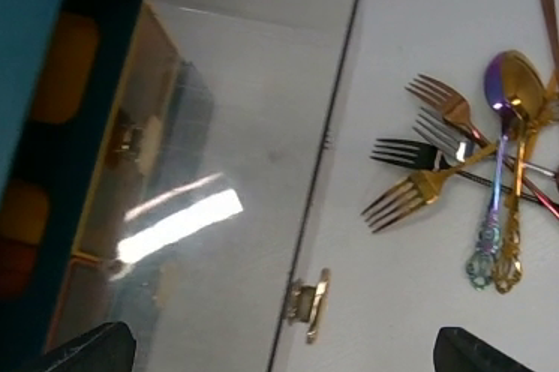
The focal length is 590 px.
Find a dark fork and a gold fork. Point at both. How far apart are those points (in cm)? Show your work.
Dark fork: at (397, 152), depth ≈ 48.2 cm
Gold fork: at (421, 186), depth ≈ 45.8 cm
Offset in the image plane ≈ 3.5 cm
Depth offset = 48.2 − 45.8 = 2.4 cm
Distance = √(offset in the image plane² + depth offset²) = √(3.5² + 2.4²) = 4.2 cm
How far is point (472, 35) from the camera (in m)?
0.497
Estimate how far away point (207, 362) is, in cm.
48.3
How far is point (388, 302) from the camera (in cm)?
47.4
